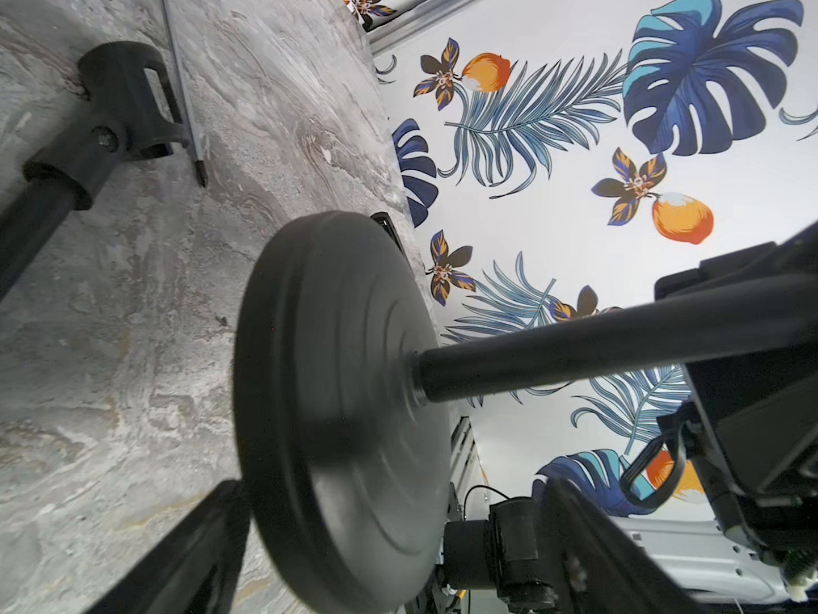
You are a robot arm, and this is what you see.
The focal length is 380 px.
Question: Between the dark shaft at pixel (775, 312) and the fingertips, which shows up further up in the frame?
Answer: the dark shaft at pixel (775, 312)

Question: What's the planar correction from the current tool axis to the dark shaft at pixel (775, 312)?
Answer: right: 99 millimetres; up: 37 millimetres

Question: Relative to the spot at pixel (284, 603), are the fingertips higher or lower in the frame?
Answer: higher

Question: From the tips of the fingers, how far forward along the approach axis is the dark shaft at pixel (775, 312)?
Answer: 24 millimetres

